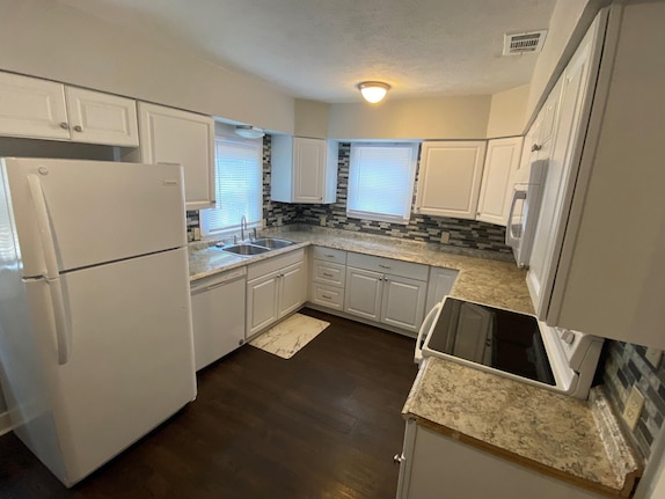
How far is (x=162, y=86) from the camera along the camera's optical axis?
6.78 feet

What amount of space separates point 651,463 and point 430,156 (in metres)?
2.70

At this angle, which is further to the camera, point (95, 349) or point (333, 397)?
point (333, 397)

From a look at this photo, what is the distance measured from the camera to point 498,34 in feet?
5.13

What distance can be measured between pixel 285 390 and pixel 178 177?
5.60ft

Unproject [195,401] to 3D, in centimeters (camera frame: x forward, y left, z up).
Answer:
(226, 99, -109)

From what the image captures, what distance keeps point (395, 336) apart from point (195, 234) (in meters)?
2.27

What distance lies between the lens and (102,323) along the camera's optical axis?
5.19ft

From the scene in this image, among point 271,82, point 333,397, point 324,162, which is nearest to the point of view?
point 333,397

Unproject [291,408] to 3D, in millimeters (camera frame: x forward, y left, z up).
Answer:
(2218, 289, -1134)

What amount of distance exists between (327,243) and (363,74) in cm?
174

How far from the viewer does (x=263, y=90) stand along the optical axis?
2856mm

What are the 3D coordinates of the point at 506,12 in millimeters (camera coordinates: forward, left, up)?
(1359, -822, 1118)

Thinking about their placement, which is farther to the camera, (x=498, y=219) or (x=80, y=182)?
(x=498, y=219)

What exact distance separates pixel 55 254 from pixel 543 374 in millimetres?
2167

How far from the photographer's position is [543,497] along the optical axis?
36.5 inches

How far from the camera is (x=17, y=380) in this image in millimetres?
1681

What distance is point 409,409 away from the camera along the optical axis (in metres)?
1.08

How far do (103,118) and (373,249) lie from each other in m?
2.44

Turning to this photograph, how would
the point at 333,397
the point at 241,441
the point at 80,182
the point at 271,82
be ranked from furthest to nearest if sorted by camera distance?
the point at 271,82
the point at 333,397
the point at 241,441
the point at 80,182

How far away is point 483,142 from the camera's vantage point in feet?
9.02

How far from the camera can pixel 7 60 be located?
1434 mm

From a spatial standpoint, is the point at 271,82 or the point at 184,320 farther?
the point at 271,82
